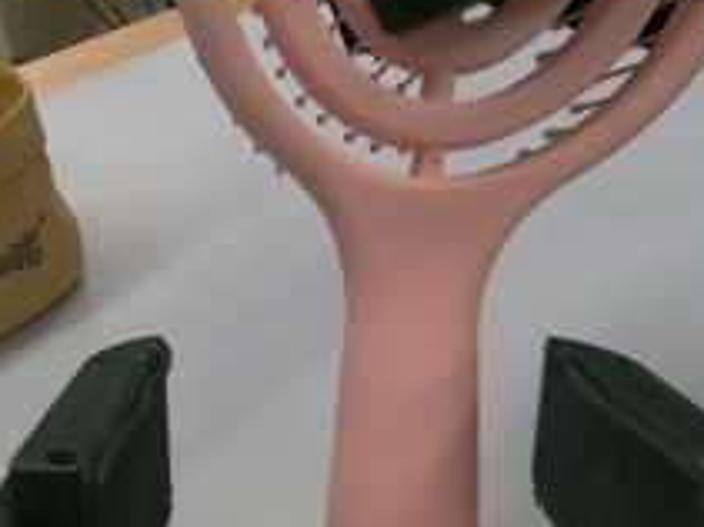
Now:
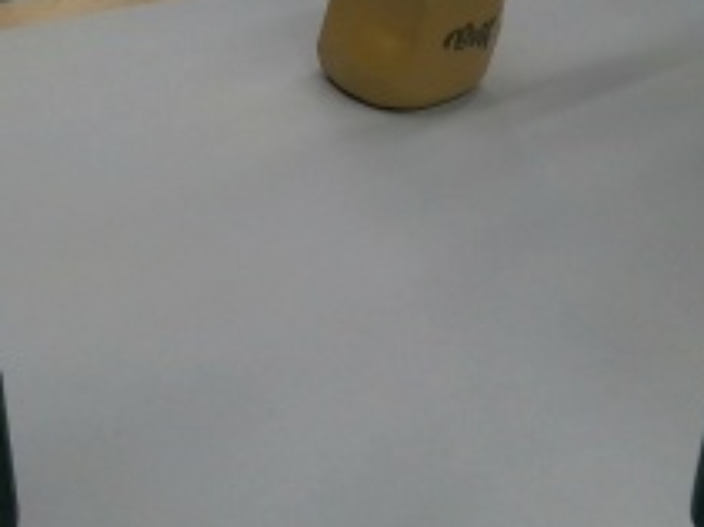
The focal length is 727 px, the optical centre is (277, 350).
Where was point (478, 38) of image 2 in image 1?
[14, 262]
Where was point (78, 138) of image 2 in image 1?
out of view
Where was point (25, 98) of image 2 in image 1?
out of view
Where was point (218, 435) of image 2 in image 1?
out of view
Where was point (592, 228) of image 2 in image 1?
out of view
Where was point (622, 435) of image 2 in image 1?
out of view
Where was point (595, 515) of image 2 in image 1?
out of view
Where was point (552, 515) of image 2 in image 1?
out of view
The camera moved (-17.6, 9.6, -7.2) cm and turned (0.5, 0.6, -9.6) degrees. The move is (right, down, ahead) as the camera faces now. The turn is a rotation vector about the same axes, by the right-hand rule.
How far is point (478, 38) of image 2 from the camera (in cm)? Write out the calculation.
Match in image 1: (14, 262)
Lens distortion: small
With the camera's turn undone = (14, 262) rotated by (-0.5, -0.6, 9.6) degrees = (24, 225)
Disparity in x = 24 - 478 = -454 px
Pixels from centre = 24 - 277 = -253 px
Depth = (focal length · move right - pixels from centre · move ahead) / disparity = (727 · (-17.6) - (-253) · (-7.2)) / (-454) = (-12795.2 - 1821.6) / (-454) = -14616.8 / (-454) = 32.2 cm
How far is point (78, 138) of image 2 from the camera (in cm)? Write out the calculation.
Match in image 1: out of view, so can't triangulate
Depth ≈ 29.4 cm
